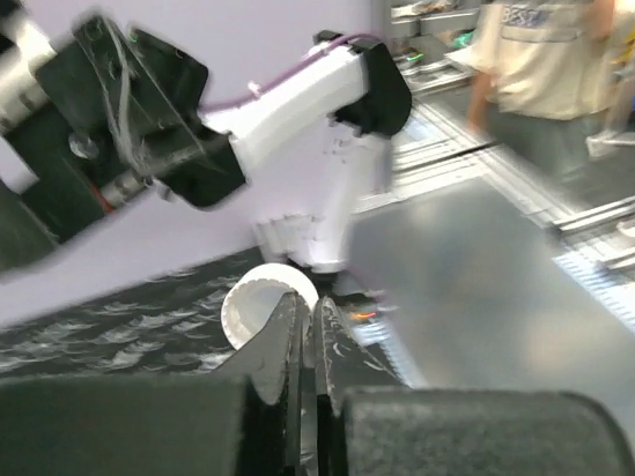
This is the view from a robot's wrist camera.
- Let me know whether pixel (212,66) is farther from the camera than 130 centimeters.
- no
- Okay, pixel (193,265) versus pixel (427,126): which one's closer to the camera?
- pixel (193,265)
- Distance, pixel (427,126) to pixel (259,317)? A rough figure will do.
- 112 centimeters
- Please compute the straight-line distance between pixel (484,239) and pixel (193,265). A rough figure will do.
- 56 centimeters
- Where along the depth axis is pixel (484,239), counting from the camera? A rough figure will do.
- 83 centimeters
